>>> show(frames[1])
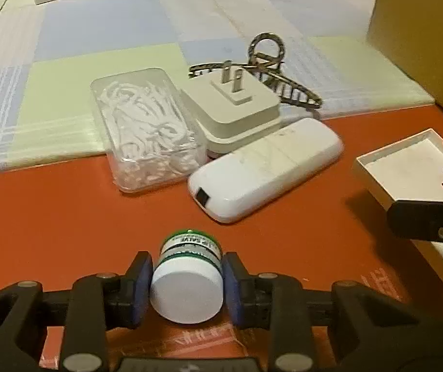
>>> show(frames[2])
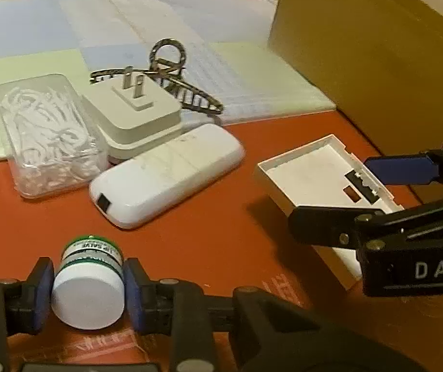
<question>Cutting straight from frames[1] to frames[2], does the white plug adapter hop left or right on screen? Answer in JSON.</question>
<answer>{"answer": "left"}</answer>
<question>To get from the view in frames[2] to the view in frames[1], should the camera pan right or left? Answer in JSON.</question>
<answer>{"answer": "left"}</answer>
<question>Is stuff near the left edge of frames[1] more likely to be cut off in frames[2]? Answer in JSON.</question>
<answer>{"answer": "yes"}</answer>
